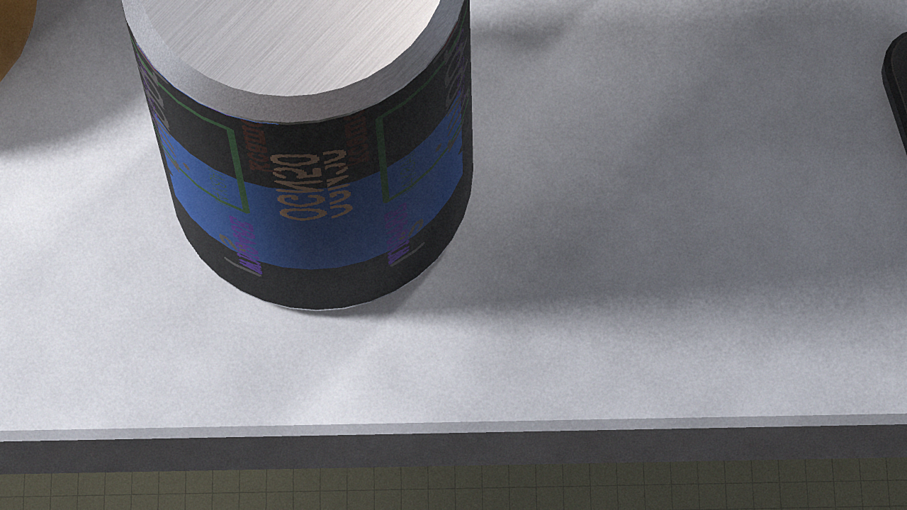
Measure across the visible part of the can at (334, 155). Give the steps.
Actual size ≈ 7.4 cm
Opposite edges: (161, 155), (472, 155)
Apparent size = 472 - 161 = 311 px
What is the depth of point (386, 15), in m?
0.578
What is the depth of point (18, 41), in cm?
66.8
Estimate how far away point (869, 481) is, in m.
1.579
